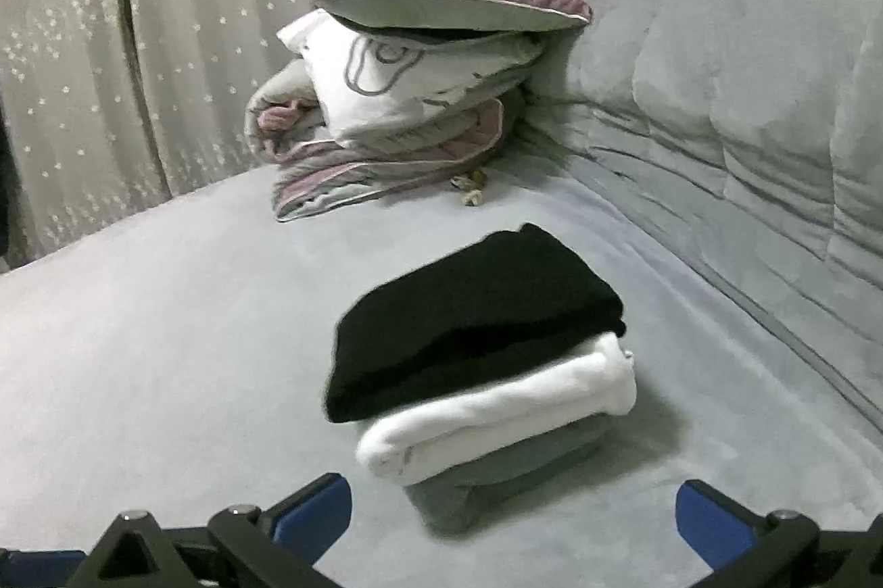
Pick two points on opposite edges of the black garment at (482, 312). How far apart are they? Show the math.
Real size ≈ 16.8 cm
Edge pixels: (333, 369), (591, 271)
Size in pixels = sqrt((591 - 333)^2 + (369 - 271)^2) = 276 px
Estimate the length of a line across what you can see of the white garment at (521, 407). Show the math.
Real size ≈ 16.8 cm
Edge pixels: (363, 465), (632, 367)
Size in pixels = sqrt((632 - 363)^2 + (465 - 367)^2) = 286 px
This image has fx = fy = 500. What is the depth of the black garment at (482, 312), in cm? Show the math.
Depth = focal length * real size / size in pixels = 500 * 16.8 / 276 = 30.4 cm
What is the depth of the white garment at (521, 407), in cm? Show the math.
Depth = focal length * real size / size in pixels = 500 * 16.8 / 286 = 29.4 cm
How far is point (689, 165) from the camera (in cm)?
49.9
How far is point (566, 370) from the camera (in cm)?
28.5
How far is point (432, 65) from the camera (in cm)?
70.0
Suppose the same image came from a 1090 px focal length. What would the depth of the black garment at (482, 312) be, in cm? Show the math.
Depth = focal length * real size / size in pixels = 1090 * 16.8 / 276 = 66.3 cm
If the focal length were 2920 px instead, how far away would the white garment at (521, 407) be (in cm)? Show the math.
Depth = focal length * real size / size in pixels = 2920 * 16.8 / 286 = 171.5 cm
